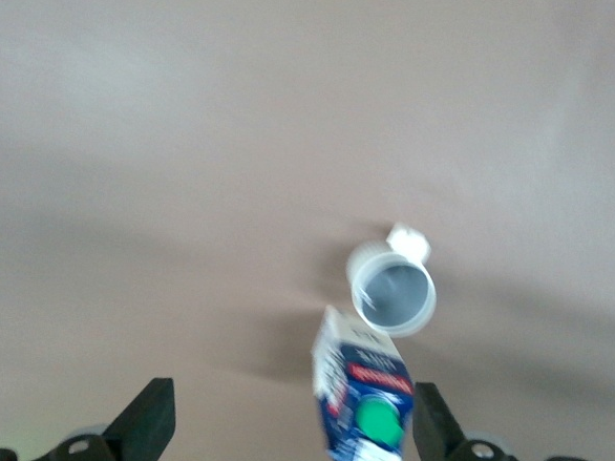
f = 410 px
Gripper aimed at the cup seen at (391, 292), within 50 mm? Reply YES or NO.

NO

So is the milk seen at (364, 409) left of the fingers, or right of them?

right

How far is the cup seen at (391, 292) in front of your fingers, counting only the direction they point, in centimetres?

35.0

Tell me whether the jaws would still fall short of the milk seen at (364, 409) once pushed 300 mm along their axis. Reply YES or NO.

NO

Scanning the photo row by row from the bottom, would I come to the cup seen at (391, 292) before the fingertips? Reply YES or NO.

NO

